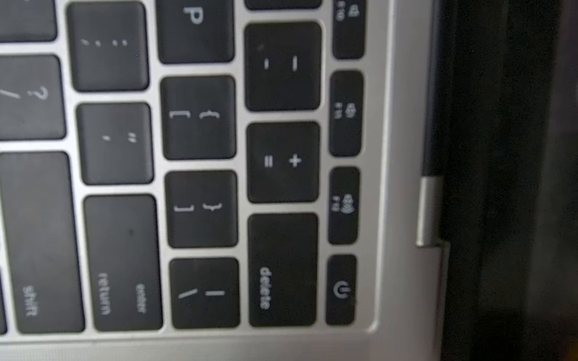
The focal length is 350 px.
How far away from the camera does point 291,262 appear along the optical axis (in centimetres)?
8.4

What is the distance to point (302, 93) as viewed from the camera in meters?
0.080

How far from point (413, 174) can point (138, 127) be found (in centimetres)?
6.3

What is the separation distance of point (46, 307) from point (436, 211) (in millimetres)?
94

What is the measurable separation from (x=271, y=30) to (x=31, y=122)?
5.4cm

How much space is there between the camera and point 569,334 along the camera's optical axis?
0.239ft

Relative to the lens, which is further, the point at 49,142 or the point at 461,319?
the point at 461,319

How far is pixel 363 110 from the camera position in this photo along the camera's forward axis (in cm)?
8.4

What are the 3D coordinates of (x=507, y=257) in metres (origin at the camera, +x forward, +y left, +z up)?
(0.082, -0.045, -0.015)

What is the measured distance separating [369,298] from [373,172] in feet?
0.094

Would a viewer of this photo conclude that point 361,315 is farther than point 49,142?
Yes

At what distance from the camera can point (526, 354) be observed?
7.9cm

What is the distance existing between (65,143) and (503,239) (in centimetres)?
9.5

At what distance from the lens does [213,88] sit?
3.00 inches

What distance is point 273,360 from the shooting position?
3.38 inches

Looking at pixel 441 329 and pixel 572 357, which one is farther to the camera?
pixel 441 329

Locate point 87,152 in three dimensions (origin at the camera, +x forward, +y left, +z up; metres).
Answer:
(0.071, 0.044, 0.006)

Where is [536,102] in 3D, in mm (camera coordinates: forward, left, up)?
(77, -46, 13)

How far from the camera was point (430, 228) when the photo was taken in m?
0.090

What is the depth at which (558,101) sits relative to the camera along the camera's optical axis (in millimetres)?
74
